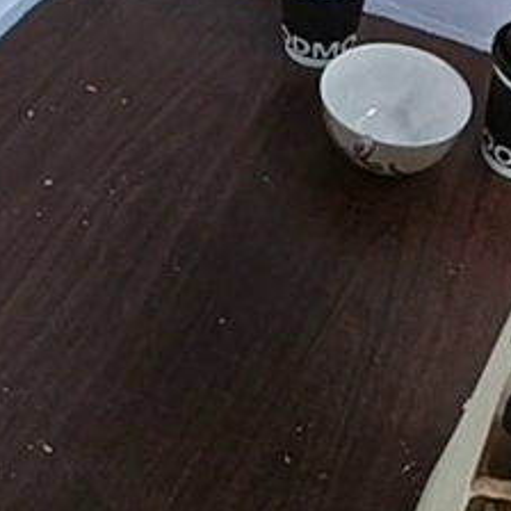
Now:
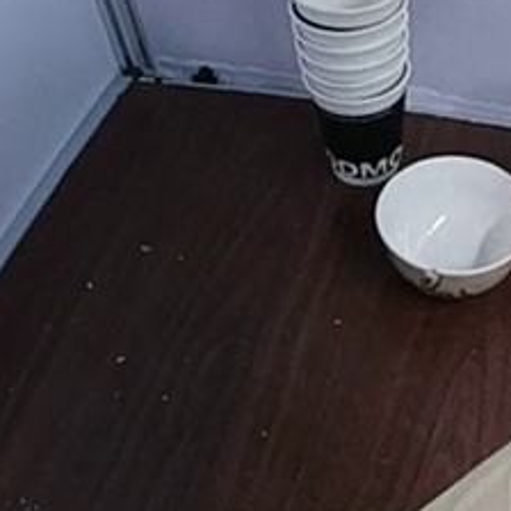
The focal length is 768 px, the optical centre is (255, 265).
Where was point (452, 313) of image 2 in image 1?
[379, 190]
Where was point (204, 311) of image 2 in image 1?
[137, 151]
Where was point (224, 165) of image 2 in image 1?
[181, 28]
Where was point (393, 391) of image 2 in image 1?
[310, 249]
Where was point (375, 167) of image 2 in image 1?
[326, 49]
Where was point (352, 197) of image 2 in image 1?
[299, 75]
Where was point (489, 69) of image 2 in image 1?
out of view
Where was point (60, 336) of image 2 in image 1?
out of view
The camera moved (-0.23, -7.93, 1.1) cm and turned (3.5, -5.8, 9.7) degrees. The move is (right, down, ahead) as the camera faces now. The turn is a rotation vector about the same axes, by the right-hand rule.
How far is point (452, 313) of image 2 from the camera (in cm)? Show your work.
In image 1: (379, 190)
Lens distortion: small
Corrected for the turn = (379, 190) rotated by (-3.5, 5.8, -9.7) degrees = (448, 209)
Parallax in y = 209 - 313 = -104 px
Pixels from centre = 209 - 265 = -56 px
Depth = (focal length × move down - pixels from centre × move ahead) / parallax = (768 × (-7.93) - (-56) × 1.1) / (-104) = (-6090.24 - (-61.6)) / (-104) = -6028.64 / (-104) = 58.0 cm
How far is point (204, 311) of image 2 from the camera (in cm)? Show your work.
In image 1: (137, 151)
Lens distortion: small
Corrected for the turn = (137, 151) rotated by (-3.5, 5.8, -9.7) degrees = (203, 214)
Parallax in y = 214 - 311 = -97 px
Pixels from centre = 214 - 265 = -51 px
Depth = (focal length × move down - pixels from centre × move ahead) / parallax = (768 × (-7.93) - (-51) × 1.1) / (-97) = (-6090.24 - (-56.1)) / (-97) = -6034.14 / (-97) = 62.2 cm
